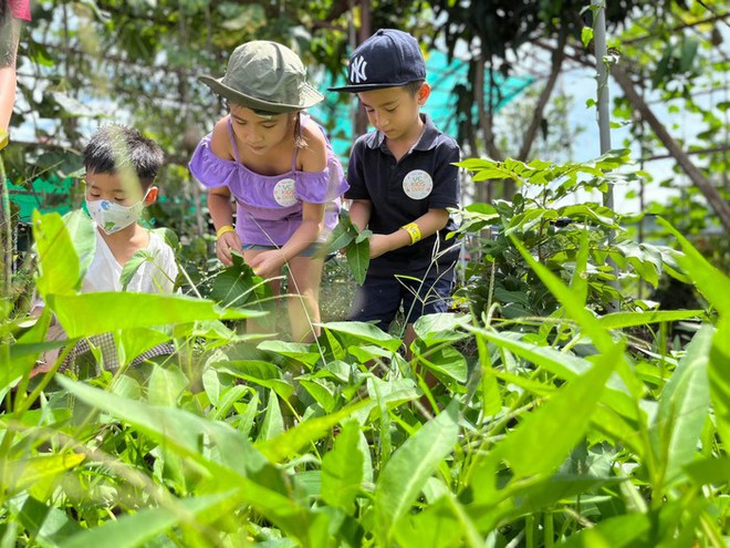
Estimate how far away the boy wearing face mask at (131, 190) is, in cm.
168.0
